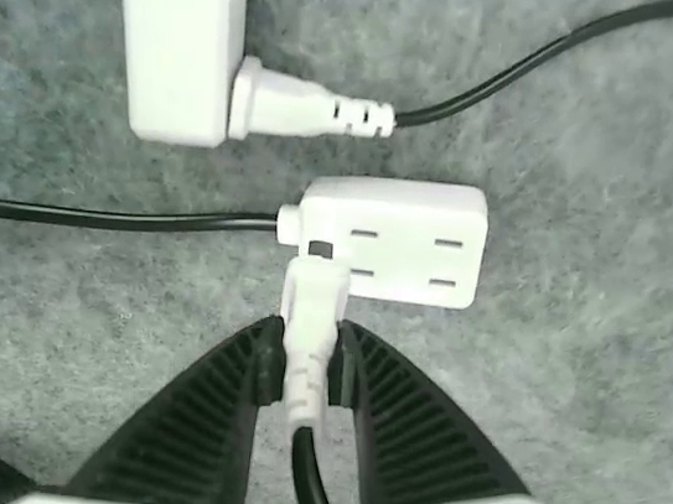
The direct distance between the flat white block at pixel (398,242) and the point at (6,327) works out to 5.8 inches.
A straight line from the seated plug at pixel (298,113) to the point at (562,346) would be 4.7 inches long.
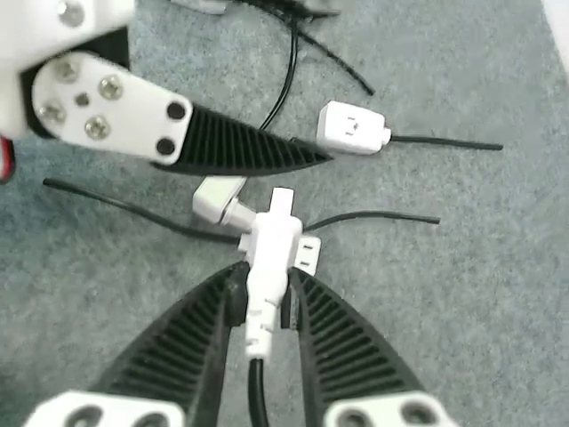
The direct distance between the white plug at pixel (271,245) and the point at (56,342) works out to 8.2 inches.
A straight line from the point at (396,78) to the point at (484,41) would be 4.3 inches long.
